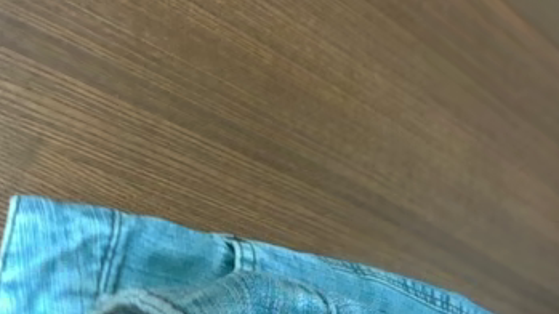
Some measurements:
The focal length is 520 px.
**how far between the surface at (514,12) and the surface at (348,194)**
257 millimetres

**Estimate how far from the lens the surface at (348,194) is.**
296 millimetres

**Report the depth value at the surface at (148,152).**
232 millimetres

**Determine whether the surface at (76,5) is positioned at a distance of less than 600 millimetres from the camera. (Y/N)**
Y

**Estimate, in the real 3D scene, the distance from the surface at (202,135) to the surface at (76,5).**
82 millimetres

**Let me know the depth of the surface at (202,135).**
252 millimetres

